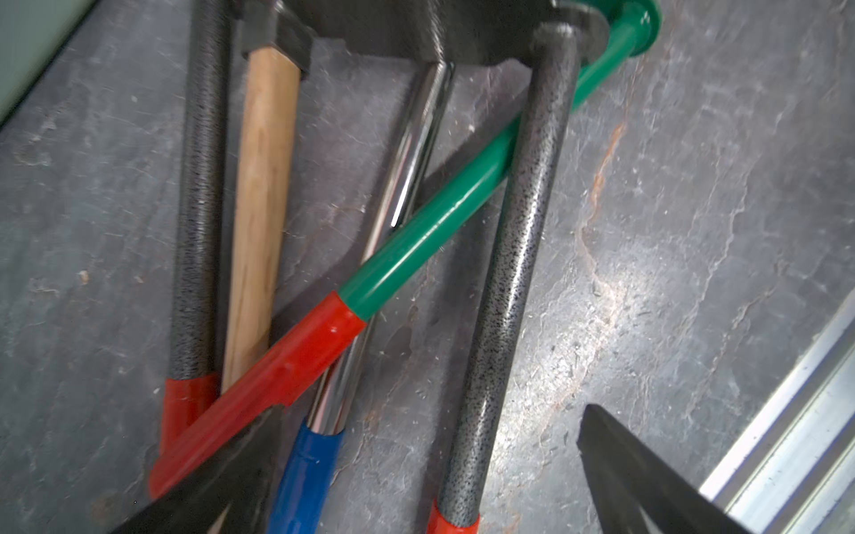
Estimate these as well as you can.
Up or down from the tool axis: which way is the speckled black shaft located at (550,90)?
up
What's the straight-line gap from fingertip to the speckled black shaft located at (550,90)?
14.4 cm
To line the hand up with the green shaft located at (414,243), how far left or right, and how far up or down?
0.8 cm left and 2.7 cm up
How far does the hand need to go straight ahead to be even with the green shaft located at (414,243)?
7.7 cm
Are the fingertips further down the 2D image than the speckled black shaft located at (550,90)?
yes
